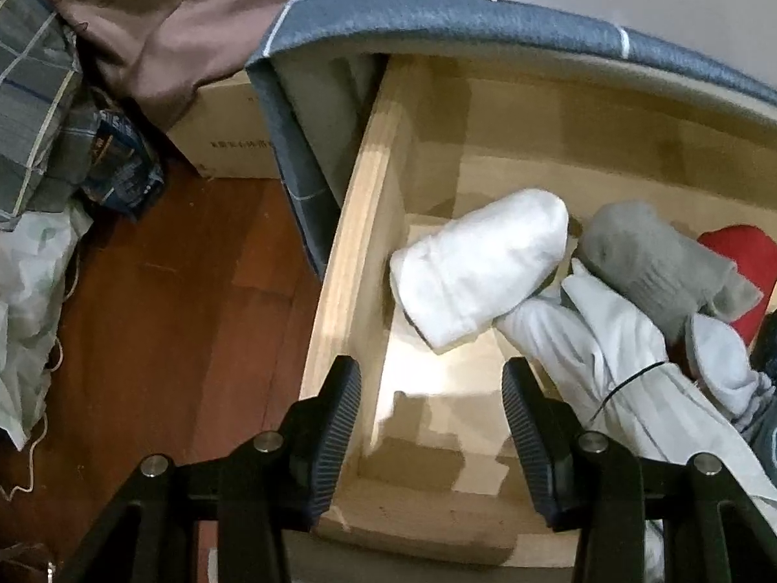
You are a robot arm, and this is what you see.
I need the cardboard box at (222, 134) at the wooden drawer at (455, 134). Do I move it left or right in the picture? Right
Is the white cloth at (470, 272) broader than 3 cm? Yep
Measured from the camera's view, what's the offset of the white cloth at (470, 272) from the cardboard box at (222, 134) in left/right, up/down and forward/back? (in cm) 33 cm right, 19 cm down and 33 cm back
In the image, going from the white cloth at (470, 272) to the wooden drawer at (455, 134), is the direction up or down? Up
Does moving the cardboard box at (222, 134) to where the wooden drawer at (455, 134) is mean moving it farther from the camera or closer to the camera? Closer
